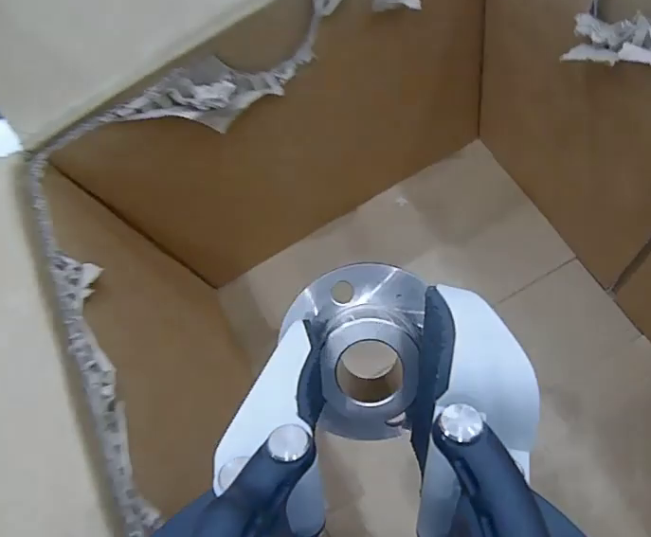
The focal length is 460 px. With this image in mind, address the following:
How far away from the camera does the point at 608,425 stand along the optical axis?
0.234m

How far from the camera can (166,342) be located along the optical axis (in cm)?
23.2

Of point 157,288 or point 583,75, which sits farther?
point 157,288

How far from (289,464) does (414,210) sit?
265mm

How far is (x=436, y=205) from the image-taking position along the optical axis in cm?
32.4

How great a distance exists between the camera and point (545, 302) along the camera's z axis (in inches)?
10.82

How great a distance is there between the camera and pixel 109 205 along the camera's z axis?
25.3cm

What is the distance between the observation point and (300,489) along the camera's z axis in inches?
3.25

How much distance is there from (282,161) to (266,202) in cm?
3.2

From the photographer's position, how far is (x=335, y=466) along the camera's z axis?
0.902 ft

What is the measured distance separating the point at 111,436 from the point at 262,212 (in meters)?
0.173

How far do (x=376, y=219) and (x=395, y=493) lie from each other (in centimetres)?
18.3

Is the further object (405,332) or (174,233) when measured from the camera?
(174,233)

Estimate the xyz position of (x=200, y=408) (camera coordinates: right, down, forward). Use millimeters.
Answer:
(-60, 70, 222)

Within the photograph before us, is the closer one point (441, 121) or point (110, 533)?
point (110, 533)

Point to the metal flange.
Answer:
[366, 371]

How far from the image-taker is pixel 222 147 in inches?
9.92

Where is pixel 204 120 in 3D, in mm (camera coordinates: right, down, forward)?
(-59, -67, 235)
